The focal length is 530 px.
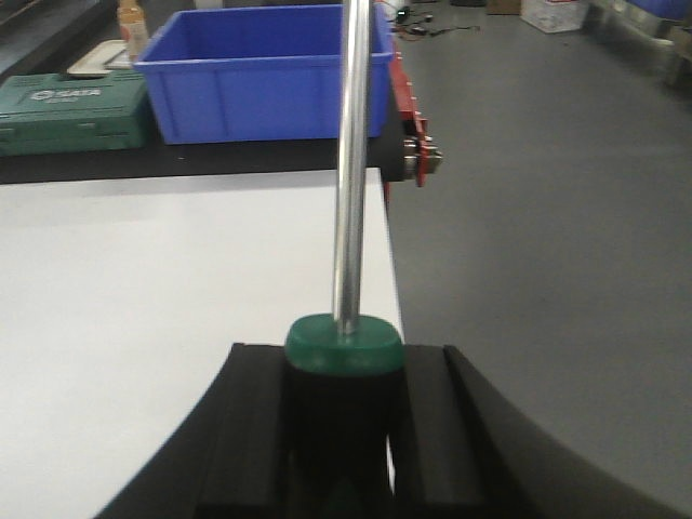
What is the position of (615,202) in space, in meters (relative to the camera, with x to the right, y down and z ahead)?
(1.127, -0.164, 2.244)

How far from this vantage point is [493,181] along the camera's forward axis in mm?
2412

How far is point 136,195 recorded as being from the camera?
39.67 inches

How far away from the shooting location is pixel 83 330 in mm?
737

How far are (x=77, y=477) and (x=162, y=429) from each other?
93 millimetres

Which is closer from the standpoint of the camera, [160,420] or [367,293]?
[160,420]

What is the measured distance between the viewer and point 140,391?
652 mm

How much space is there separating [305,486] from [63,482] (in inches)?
22.82

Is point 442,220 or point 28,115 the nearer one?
point 28,115

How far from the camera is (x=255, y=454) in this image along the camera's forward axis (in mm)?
76

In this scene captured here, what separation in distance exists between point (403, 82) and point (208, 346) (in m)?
0.817

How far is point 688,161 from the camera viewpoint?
2497mm

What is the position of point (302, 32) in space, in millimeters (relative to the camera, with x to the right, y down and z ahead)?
(-99, -485, 1245)

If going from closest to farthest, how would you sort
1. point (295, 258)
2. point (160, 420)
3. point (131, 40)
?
point (160, 420)
point (295, 258)
point (131, 40)

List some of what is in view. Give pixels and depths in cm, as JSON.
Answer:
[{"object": "green toolbox", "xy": [70, 103], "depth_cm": 107.0}, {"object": "collar", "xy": [344, 344], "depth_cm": 9.4}]

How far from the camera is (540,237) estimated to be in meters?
2.077

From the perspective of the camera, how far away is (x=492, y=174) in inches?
96.59

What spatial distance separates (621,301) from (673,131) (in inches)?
55.85
